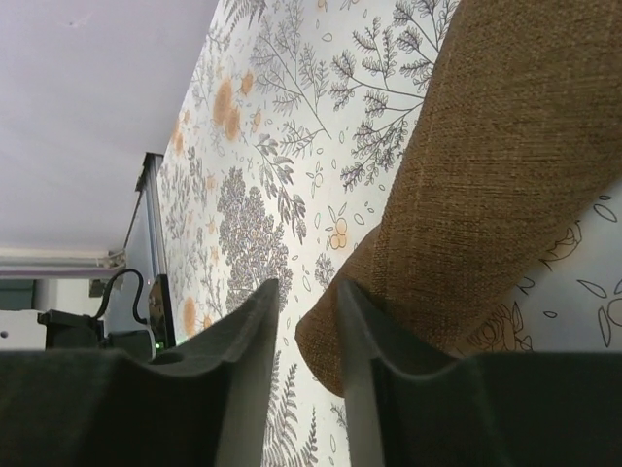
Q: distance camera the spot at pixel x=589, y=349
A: About 11.1 centimeters.
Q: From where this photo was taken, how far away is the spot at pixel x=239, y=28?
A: About 35.1 centimeters.
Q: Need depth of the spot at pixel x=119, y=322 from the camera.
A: About 48.2 centimeters.
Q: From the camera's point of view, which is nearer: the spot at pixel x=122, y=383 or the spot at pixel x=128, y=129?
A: The spot at pixel x=122, y=383.
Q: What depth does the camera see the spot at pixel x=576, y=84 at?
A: About 9.2 centimeters.
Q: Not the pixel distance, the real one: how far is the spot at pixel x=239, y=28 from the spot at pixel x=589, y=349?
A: About 36.2 centimeters.
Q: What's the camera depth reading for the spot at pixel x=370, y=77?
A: About 19.8 centimeters.
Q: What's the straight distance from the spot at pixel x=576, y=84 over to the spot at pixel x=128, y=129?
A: About 57.7 centimeters.
